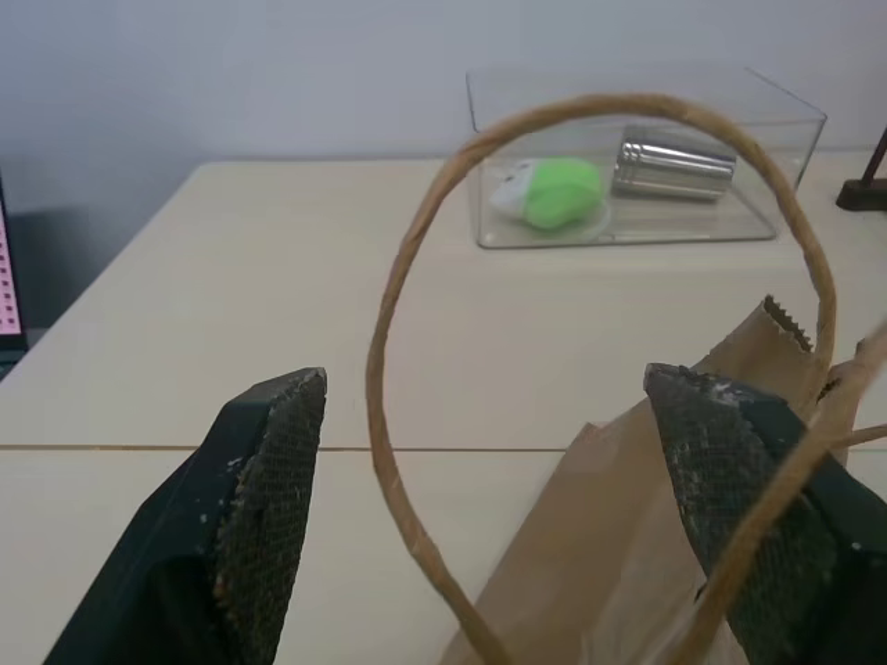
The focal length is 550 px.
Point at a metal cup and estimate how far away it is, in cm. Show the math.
Pixel: (667, 165)
Edge pixels: (616, 158), (731, 181)
Apparent size = √((731 − 616)² + (181 − 158)²) = 117 px
Actual size ≈ 9.9 cm
Depth = focal length × actual size ÷ apparent size = 550 × 9.9 ÷ 117 = 46.5 cm
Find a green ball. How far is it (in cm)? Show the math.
Pixel: (564, 193)
Edge pixels: (527, 193), (602, 193)
Apparent size = 602 − 527 = 75 px
Actual size ≈ 6.0 cm
Depth = focal length × actual size ÷ apparent size = 550 × 6.0 ÷ 75 = 44.0 cm
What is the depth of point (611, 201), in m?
0.47
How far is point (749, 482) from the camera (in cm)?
7.0
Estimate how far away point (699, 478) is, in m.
0.08
